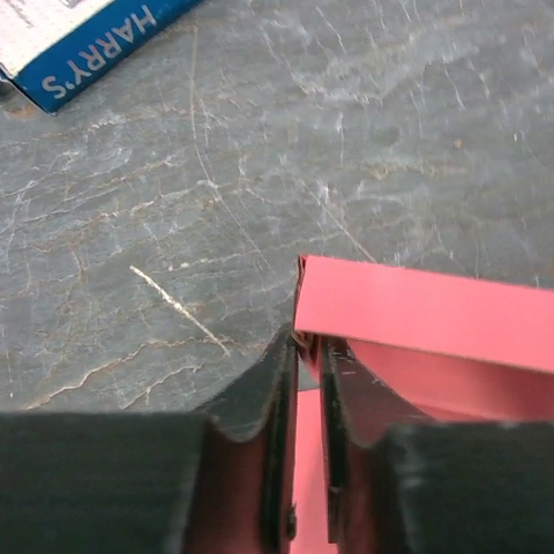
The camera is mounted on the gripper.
Question: Do we move right or left to line up with the box at 44,46? Tell me briefly.
Answer: From what I can see, left.

Question: How far does the hand need to go straight ahead to be even with the box at 44,46? Tell me briefly.
Answer: 16.4 centimetres ahead.

